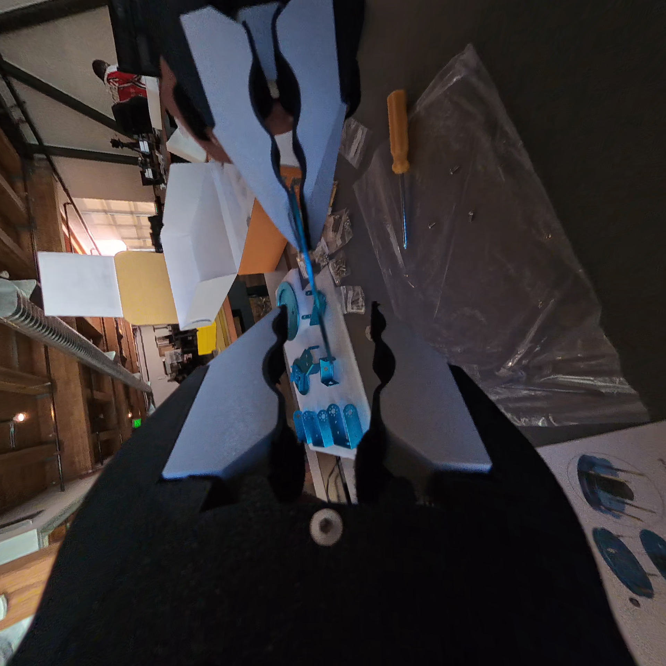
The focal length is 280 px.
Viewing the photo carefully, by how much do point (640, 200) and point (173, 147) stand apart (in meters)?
3.268

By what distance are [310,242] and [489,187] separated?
0.559ft

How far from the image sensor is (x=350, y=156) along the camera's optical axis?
35.5 cm

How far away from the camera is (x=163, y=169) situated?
10.683 ft

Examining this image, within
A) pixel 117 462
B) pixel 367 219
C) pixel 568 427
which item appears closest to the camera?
pixel 117 462

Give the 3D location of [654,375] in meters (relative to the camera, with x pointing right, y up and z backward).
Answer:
(0.184, -0.024, -0.160)

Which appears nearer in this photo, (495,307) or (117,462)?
(117,462)

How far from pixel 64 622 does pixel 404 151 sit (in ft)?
1.109

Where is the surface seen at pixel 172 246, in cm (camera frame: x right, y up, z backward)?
(-50.2, 27.2, -87.5)

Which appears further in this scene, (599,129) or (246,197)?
(246,197)

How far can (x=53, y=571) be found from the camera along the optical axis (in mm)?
47

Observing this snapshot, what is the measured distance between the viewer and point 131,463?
2.50 inches

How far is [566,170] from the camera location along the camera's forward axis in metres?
0.179

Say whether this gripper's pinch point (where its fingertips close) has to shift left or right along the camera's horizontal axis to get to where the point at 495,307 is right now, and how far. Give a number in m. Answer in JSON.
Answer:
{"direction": "right", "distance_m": 0.135}

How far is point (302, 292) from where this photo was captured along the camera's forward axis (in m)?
0.532

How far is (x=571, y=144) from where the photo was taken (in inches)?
6.90

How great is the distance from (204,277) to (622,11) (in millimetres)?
893

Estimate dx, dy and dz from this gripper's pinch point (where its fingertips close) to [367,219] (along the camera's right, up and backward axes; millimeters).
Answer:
(43, 127, -195)

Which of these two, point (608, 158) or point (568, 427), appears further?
point (568, 427)

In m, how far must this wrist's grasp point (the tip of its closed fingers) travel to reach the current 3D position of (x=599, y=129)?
0.188

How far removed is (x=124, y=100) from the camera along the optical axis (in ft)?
10.412

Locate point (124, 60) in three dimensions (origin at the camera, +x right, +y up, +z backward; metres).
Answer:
(-1.196, 1.562, -1.602)

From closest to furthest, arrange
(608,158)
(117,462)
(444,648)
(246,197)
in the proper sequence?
1. (444,648)
2. (117,462)
3. (608,158)
4. (246,197)

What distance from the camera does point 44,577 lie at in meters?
1.709

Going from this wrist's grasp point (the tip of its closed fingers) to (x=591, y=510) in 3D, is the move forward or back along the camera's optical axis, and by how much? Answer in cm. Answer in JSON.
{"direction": "forward", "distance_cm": 4.3}

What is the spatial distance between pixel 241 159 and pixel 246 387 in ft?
0.348

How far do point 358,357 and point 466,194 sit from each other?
0.247 metres
